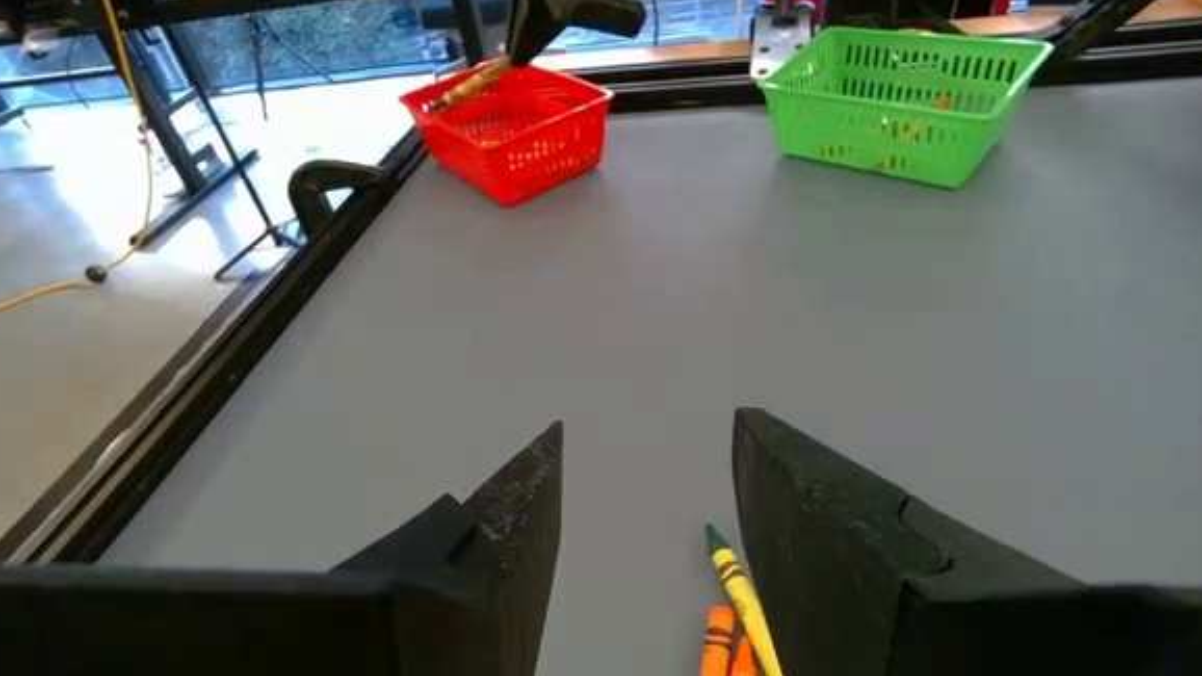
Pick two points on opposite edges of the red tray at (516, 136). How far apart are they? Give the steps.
Actual span ≈ 13.6 cm
Edge pixels: (438, 159), (595, 87)
Span in pixels = √((595 − 438)² + (159 − 87)²) = 173 px
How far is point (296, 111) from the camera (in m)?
3.260
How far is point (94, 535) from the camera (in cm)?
30.4
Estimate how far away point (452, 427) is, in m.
0.332
